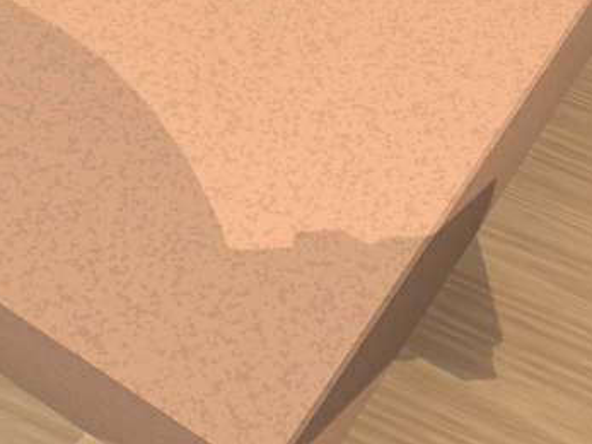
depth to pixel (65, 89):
0.16 m
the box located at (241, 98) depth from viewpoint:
0.16 m
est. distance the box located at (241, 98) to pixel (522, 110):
0.05 m
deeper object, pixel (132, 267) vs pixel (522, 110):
pixel (522, 110)
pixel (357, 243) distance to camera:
0.15 m
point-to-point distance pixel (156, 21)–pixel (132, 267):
0.04 m
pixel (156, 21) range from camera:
0.16 m
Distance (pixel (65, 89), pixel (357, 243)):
0.05 m
